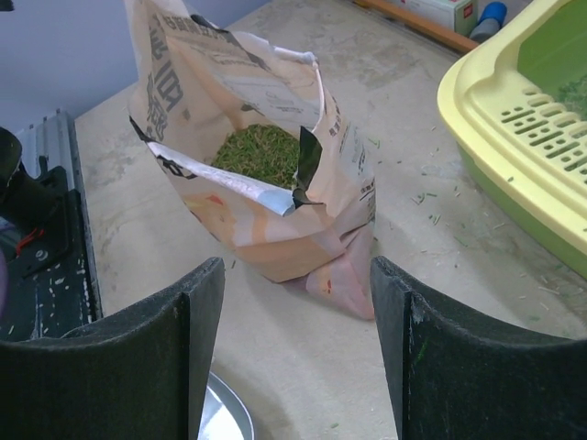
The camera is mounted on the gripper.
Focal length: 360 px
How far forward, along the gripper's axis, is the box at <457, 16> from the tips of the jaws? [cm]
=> About 36.2 cm.
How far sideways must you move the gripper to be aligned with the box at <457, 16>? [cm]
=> Right by 18.3 cm.
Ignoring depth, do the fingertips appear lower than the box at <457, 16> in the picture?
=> Yes.
